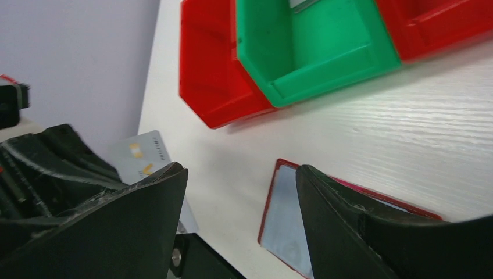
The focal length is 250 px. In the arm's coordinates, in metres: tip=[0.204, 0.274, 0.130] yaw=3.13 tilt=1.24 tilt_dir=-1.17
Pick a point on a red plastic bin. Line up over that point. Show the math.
Red plastic bin: pixel (428, 24)
Going straight down, the gripper lands at: (344, 174)
Offset right in the picture ≈ 0.084 m
Offset up in the picture ≈ 0.092 m
Picture right, in the arm's axes = (cos(yaw), sin(yaw)) = (cos(3.13), sin(3.13)) = (-1.000, 0.012)
Picture up, in the arm's axes = (-sin(yaw), cos(yaw)) = (-0.012, -1.000)
Move = offset right × picture right + offset up × picture up = 0.084 × (-1.000, 0.012) + 0.092 × (-0.012, -1.000) = (-0.085, -0.091) m
Target = tip + move = (0.204, 0.274) + (-0.085, -0.091) = (0.119, 0.183) m
Distance to move = √((-0.085)² + (-0.091)²) = 0.125 m
Already lined up (within 0.02 m)? 0.125 ≥ 0.02, so no
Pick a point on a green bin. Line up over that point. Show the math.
Green bin: pixel (312, 49)
Going straight down, the gripper lands at: (344, 174)
Offset right in the picture ≈ -0.026 m
Offset up in the picture ≈ 0.134 m
Picture right, in the arm's axes = (cos(yaw), sin(yaw)) = (cos(3.13), sin(3.13)) = (-1.000, 0.012)
Picture up, in the arm's axes = (-sin(yaw), cos(yaw)) = (-0.012, -1.000)
Move = offset right × picture right + offset up × picture up = -0.026 × (-1.000, 0.012) + 0.134 × (-0.012, -1.000) = (0.024, -0.134) m
Target = tip + move = (0.204, 0.274) + (0.024, -0.134) = (0.228, 0.140) m
Distance to move = √(0.024² + (-0.134)²) = 0.136 m
Already lined up (within 0.02 m)? 0.136 ≥ 0.02, so no
